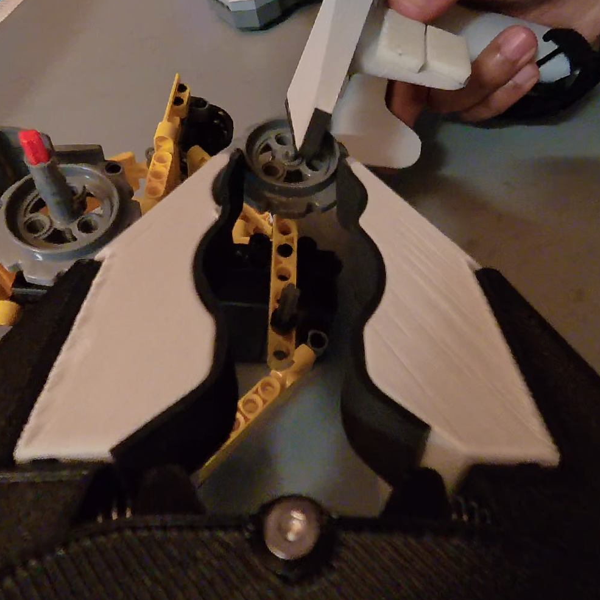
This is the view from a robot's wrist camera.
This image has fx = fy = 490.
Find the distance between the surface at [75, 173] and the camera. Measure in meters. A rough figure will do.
That's 0.14 meters.
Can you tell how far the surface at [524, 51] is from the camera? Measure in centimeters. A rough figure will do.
19 centimeters.
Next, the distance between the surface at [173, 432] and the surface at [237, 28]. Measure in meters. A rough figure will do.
Approximately 0.37 meters.
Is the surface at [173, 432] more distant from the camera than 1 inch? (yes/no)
Yes.
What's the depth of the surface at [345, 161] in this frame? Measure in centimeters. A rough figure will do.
I'd estimate 13 centimeters.
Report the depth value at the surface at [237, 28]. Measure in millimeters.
352 millimeters from the camera.
